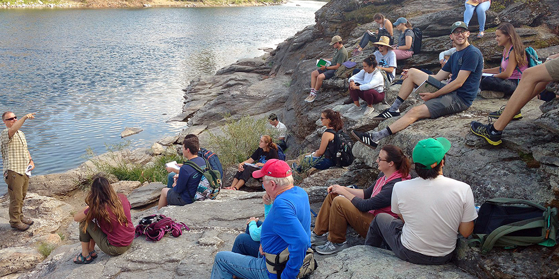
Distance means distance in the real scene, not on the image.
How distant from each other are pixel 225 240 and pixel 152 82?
20527mm

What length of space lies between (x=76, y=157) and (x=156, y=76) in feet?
44.4

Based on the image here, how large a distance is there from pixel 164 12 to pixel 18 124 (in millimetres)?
60138

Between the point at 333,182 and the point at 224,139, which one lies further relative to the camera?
the point at 224,139

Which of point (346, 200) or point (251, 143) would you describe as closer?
point (346, 200)

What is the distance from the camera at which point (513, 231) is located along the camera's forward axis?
4.08 m

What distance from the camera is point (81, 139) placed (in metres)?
15.4

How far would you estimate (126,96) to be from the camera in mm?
21428

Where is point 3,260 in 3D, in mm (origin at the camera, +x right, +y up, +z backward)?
(-4854, -2132, -7113)

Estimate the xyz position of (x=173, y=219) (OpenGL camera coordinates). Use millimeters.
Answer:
(-1757, -1320, -6830)

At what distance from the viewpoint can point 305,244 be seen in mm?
4156

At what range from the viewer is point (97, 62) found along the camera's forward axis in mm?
27774

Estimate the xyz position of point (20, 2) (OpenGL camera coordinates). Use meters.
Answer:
(-35.50, 18.79, -55.16)

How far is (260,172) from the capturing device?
4444 mm

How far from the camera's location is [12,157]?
26.7ft

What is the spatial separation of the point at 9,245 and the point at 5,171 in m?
1.58

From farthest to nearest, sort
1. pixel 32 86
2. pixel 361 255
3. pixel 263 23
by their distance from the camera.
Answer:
pixel 263 23 → pixel 32 86 → pixel 361 255

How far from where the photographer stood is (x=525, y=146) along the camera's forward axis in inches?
214

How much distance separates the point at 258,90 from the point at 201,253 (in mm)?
13913

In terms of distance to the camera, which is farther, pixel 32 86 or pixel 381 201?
pixel 32 86

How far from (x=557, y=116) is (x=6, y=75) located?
2601cm

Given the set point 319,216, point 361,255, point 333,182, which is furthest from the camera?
point 333,182

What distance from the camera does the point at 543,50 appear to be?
10.8m
